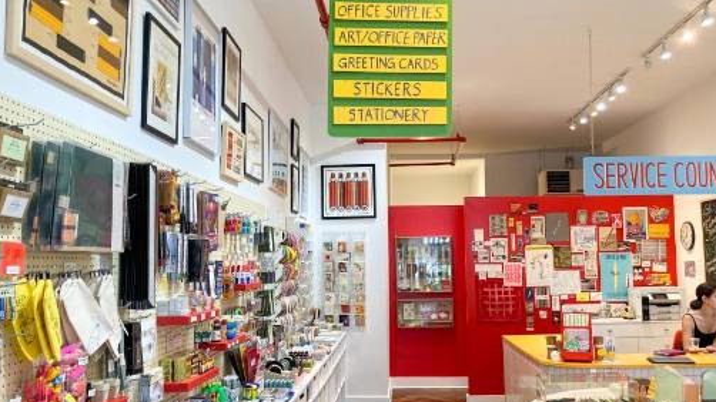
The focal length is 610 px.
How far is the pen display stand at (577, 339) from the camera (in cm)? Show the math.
Edges: (578, 311), (577, 362)
Physical size ≈ 40.0 cm
Apparent size = √((578 - 577)² + (362 - 311)²) = 51 px
Depth = focal length × physical size / apparent size = 610 × 40.0 / 51 = 478.4 cm
